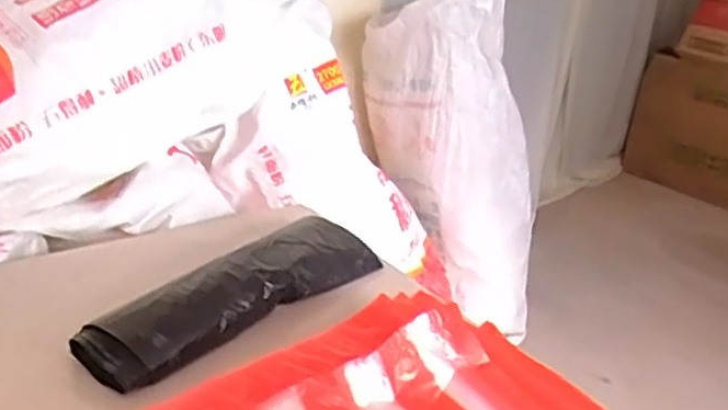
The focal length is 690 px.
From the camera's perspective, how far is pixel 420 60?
4.108 ft

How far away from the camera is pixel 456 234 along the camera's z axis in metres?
1.367

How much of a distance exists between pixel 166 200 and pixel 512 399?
0.534 metres

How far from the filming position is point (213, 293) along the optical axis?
0.680 metres

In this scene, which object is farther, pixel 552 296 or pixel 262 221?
pixel 552 296

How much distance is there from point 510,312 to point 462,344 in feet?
2.836

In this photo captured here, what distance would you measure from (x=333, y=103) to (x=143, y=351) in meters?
0.620

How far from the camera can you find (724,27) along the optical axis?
2055 mm

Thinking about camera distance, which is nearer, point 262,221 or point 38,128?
point 38,128

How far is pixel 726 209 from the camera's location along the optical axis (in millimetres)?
2204

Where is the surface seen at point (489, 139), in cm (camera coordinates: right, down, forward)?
(24.6, -12.9, 136.5)

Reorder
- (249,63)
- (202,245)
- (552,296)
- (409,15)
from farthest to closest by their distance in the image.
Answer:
1. (552,296)
2. (409,15)
3. (249,63)
4. (202,245)

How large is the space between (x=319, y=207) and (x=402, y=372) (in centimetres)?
60.3

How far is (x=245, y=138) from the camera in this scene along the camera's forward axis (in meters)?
1.127

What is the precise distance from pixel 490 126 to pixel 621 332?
587mm

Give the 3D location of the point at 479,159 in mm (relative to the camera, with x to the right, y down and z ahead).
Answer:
(227, -90, 1363)

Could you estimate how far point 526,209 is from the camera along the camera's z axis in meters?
1.485

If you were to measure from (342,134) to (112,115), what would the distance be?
40.7 cm

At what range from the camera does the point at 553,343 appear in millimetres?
1481

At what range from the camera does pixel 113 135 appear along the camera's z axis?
862mm

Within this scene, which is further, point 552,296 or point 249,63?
point 552,296

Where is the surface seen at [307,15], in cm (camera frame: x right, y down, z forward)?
(-9.1, -30.5, 110.6)

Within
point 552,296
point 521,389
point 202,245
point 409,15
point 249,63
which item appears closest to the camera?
point 521,389
